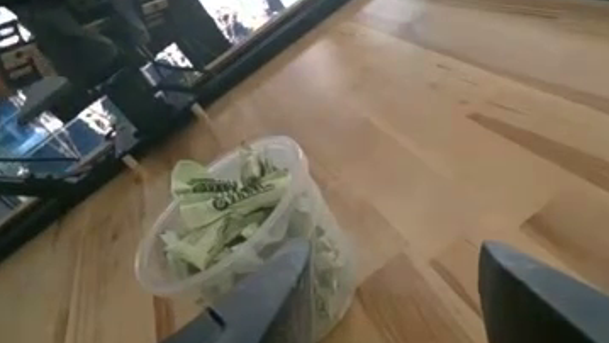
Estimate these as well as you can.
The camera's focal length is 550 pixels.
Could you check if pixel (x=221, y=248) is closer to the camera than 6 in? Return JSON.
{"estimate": false}
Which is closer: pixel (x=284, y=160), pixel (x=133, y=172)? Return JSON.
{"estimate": "pixel (x=284, y=160)"}
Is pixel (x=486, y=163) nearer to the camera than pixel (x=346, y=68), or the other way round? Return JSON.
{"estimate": "pixel (x=486, y=163)"}
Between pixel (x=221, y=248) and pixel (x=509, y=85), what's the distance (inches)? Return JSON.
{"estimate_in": 9.2}
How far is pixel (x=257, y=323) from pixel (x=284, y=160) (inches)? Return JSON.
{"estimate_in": 8.6}
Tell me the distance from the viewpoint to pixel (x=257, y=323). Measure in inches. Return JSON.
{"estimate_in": 2.8}
